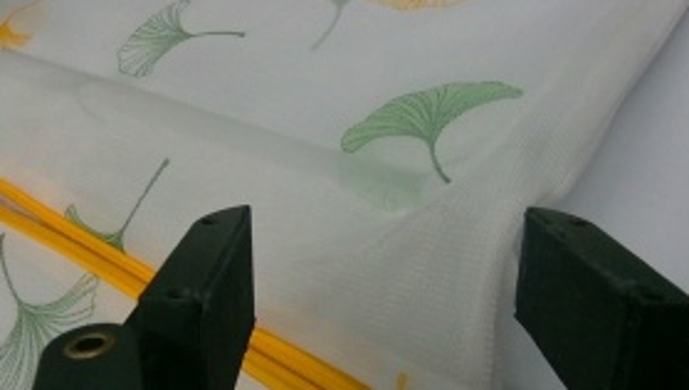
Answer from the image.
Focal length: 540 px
> Is distance camera to the spot at pixel [561, 270] smaller than 4 centimeters? Yes or no?
No
> Tell me how far into the scene the spot at pixel [581, 102] sits, measured from the camera. [centimetres]
15.8 centimeters
> Along the viewing direction, how far away is the spot at pixel [208, 243], in centimetres?
8.6 centimeters
> Has the spot at pixel [104, 255] got more than 8 centimeters of space between it and the camera? Yes or no?
Yes
> I'd like the distance from the camera to the spot at pixel [566, 309]. [centimetres]
8.1 centimeters
> The spot at pixel [413, 250] — depth, in centimetres?
13.5 centimeters
> Compute the depth of the spot at pixel [295, 297] in camera coordinates. [centimetres]
14.7 centimeters
